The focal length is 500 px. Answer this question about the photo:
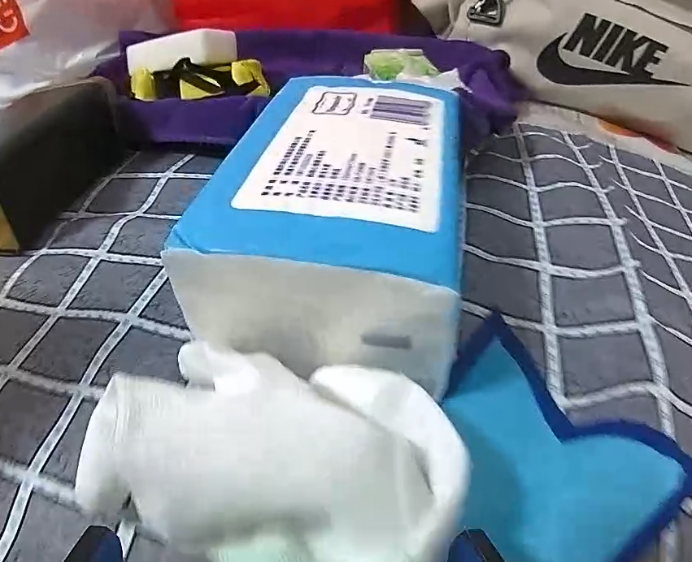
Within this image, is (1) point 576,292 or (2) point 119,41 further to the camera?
(2) point 119,41

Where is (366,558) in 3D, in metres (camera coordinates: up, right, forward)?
(-0.065, 0.006, 0.105)

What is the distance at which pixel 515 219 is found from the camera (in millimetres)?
253

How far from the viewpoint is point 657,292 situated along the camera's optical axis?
0.20 m

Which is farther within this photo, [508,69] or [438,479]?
[508,69]

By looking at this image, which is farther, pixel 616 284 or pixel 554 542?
pixel 616 284

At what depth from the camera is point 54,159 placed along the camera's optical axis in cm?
24.9

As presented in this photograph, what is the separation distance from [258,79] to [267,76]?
0.192 feet

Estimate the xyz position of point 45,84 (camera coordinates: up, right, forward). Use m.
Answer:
(0.242, -0.318, 0.461)

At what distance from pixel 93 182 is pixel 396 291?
0.785ft

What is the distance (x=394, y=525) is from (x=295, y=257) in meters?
0.07

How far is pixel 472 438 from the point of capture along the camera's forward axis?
0.504 feet

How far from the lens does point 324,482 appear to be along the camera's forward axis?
0.11 meters

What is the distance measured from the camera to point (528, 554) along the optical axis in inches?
4.71

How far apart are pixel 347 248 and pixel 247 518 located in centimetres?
7.7

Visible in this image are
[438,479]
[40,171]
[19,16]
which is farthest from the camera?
[19,16]

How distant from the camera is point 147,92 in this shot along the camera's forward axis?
0.33 m

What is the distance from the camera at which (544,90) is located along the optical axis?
0.41 metres

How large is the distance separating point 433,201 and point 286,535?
0.355 feet

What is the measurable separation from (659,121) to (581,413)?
1.193 ft

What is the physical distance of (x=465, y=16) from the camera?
1.336 ft

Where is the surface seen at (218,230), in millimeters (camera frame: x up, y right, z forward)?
(16, -38, 147)

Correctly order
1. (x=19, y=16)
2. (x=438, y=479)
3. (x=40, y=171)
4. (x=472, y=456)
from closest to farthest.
(x=438, y=479), (x=472, y=456), (x=40, y=171), (x=19, y=16)
